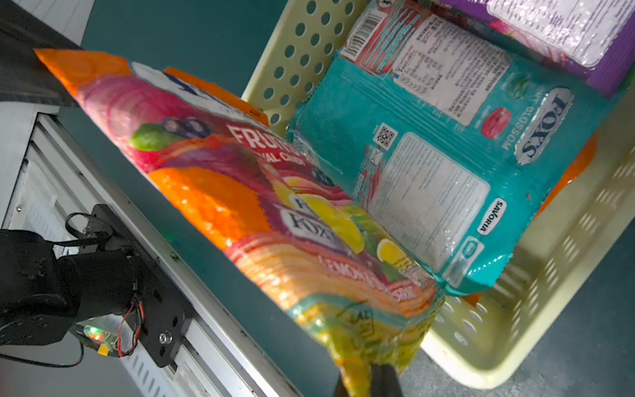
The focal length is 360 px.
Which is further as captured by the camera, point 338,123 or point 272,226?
point 338,123

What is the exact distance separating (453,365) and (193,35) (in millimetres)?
390

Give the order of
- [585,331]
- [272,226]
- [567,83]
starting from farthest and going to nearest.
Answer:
[585,331] → [567,83] → [272,226]

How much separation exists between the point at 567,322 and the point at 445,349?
0.098 meters

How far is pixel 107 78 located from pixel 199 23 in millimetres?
322

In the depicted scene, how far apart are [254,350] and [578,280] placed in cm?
27.2

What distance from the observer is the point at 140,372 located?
1.370ft

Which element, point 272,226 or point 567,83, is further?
point 567,83

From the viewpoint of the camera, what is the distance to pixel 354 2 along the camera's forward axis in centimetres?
24.6

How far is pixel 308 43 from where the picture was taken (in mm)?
244

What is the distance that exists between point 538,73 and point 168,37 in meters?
0.393

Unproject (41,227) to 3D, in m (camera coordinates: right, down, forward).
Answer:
(-0.378, 0.035, 0.558)

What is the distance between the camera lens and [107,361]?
17.99 inches

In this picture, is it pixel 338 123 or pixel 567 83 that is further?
pixel 338 123

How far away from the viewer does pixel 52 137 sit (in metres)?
0.560

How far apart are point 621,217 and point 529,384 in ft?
0.439

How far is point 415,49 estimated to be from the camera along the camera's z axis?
0.214 meters

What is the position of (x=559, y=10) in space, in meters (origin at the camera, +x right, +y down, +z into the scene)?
(0.119, -0.086, 0.162)

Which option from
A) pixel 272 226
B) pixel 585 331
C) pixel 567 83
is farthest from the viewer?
pixel 585 331

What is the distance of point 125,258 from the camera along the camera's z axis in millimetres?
409

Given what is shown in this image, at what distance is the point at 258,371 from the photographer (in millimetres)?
328

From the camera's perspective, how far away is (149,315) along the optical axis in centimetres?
39.6

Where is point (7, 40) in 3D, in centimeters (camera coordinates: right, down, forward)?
(-10.2, -5.0, 13.3)
